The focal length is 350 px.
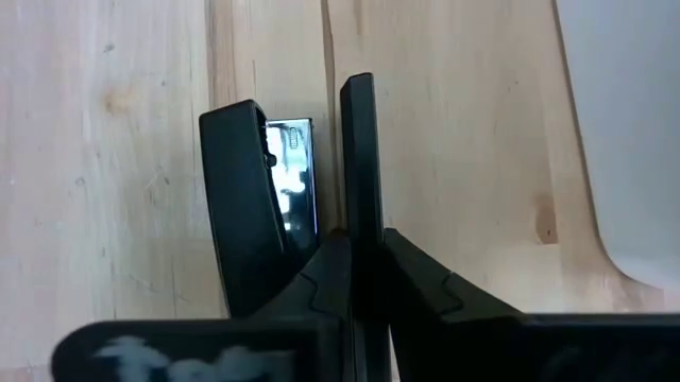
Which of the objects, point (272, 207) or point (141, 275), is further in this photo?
point (141, 275)

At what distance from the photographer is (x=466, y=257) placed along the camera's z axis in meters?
0.132

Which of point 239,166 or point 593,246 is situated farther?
point 593,246

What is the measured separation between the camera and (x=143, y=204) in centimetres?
12.0

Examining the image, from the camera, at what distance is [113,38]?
121 mm

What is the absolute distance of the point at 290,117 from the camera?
12.7 cm

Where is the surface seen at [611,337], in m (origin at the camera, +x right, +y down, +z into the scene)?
(0.028, 0.015, 0.034)

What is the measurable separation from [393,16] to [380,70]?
22 mm

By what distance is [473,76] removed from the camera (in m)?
0.136

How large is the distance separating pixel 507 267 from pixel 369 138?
0.078 m

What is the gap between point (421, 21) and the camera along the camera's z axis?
134mm

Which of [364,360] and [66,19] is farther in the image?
[66,19]

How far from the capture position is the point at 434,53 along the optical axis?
13.4 centimetres

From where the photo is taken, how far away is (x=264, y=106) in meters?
0.126

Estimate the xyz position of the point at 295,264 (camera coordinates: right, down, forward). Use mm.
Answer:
(-12, 21, 100)

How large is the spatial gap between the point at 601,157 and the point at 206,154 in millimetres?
145

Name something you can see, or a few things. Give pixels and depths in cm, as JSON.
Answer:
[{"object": "black stapler", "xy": [260, 216], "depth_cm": 9.7}]

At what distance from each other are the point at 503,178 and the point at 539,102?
3.5 centimetres
